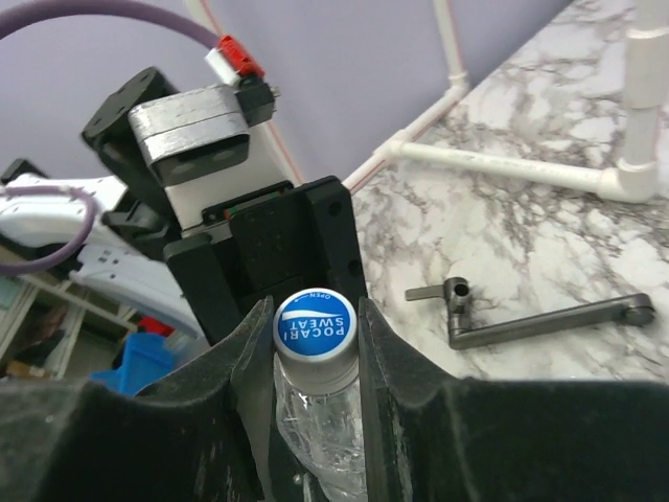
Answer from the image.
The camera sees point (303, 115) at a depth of 28 in.
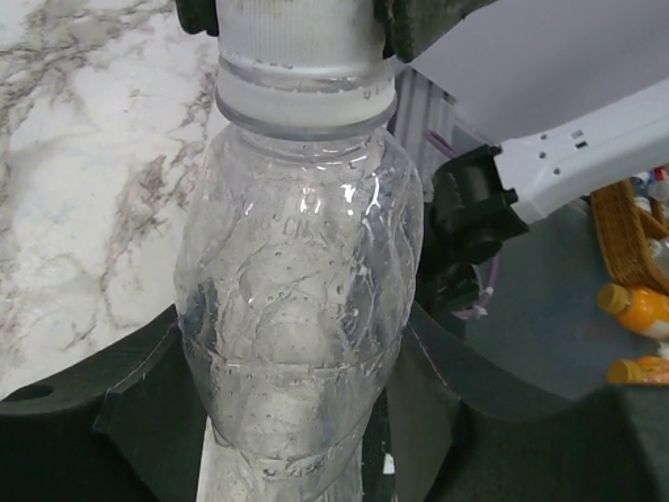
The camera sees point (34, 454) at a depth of 2 in.
